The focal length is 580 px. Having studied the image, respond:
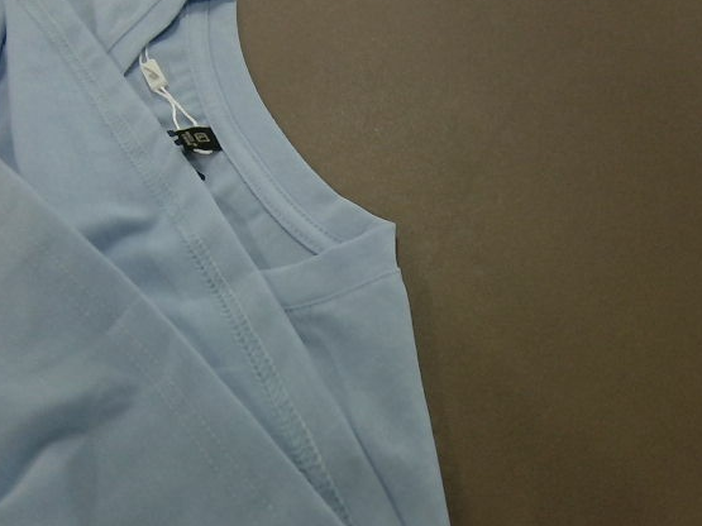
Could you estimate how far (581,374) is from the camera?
182mm

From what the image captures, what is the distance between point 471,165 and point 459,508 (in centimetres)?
12.4

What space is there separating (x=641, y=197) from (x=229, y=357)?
0.15 m

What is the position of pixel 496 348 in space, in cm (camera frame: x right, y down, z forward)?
(4.7, 2.8, 19.0)

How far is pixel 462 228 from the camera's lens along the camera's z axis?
21.3 centimetres

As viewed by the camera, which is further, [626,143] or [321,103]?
[321,103]

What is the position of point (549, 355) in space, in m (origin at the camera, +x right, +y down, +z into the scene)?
(0.064, 0.030, 0.186)

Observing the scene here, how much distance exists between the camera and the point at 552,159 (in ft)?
0.72

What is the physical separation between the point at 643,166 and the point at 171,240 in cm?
17.8

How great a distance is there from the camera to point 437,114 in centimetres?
24.0

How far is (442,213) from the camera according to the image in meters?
0.22

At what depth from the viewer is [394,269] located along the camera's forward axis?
205mm

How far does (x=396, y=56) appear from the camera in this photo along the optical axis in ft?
0.85

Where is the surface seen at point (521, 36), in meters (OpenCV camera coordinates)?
(0.073, -0.098, 0.253)

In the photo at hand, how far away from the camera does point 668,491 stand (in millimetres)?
163

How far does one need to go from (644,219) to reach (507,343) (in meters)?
0.07

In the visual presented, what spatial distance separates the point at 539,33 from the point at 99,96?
19.7cm

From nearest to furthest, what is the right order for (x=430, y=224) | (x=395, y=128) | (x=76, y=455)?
(x=76, y=455) → (x=430, y=224) → (x=395, y=128)

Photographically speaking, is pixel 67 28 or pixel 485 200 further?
pixel 67 28

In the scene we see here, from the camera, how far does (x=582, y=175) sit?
8.51 inches

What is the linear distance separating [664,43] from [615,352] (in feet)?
0.45

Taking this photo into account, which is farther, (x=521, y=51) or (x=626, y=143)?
(x=521, y=51)

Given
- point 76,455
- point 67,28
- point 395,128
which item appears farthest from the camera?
point 67,28
